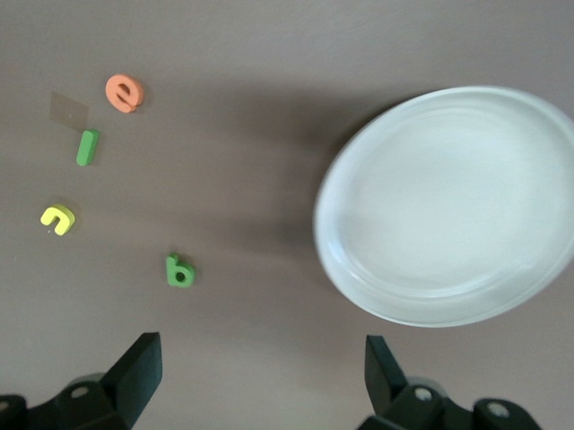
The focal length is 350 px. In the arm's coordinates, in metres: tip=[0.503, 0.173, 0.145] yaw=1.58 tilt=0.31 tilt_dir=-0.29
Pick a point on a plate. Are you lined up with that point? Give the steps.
Plate: pixel (443, 227)
Where the gripper would land: (290, 217)
Gap right in the image ≈ 0.127 m
Gap up in the image ≈ -0.004 m
Image right, in the arm's axes = (cos(yaw), sin(yaw)) = (cos(1.58), sin(1.58)) = (-0.009, 1.000)
Image up, in the arm's axes = (-sin(yaw), cos(yaw)) = (-1.000, -0.009)
Move = gap right · image right + gap up · image up = 0.127 · (-0.009, 1.000) + (-0.004) · (-1.000, -0.009) = (0.003, 0.127) m
Target = tip + move = (0.503, 0.173) + (0.003, 0.127) = (0.506, 0.300) m
Distance to move = √(0.003² + 0.127²) = 0.127 m
Lined up (within 0.02 m)? 0.127 ≥ 0.02, so no
